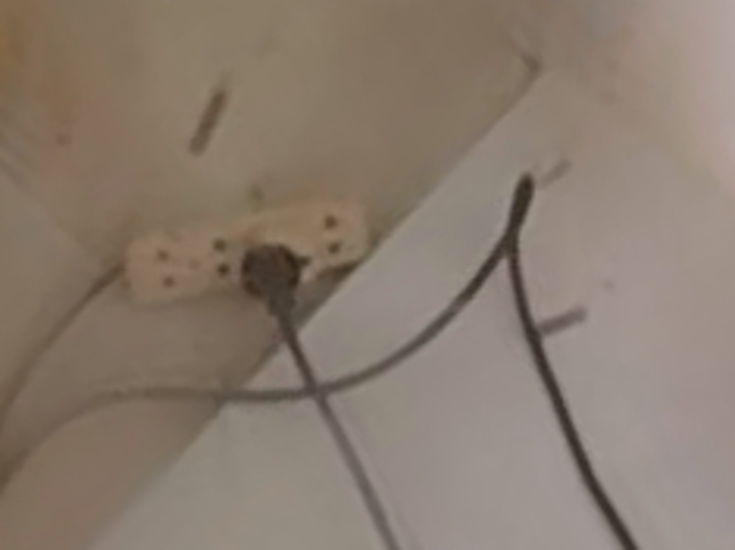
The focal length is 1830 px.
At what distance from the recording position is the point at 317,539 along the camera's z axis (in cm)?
108.9

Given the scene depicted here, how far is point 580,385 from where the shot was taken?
1.12 metres

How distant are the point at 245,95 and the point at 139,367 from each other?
19.5 centimetres

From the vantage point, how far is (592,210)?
115.2cm

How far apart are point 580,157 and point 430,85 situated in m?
0.11

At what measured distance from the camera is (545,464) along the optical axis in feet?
3.61

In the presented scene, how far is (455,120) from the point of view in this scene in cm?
118.5

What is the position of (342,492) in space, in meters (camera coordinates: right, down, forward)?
(-0.015, 0.131, 1.102)

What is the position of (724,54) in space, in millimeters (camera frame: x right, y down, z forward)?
(215, -133, 1103)

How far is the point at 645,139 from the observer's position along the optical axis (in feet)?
3.87

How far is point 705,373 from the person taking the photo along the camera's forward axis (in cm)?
113.0

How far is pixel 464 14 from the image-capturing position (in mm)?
1197

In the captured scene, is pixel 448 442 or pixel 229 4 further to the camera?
pixel 229 4

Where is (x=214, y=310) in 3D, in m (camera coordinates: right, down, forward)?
(-0.096, 0.023, 1.150)

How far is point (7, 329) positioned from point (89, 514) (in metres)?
0.13

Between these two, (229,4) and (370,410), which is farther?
(229,4)

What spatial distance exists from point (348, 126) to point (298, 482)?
24.0 centimetres

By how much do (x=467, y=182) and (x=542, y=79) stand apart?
0.09 metres

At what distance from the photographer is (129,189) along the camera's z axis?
117.5 centimetres

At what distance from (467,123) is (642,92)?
0.11m
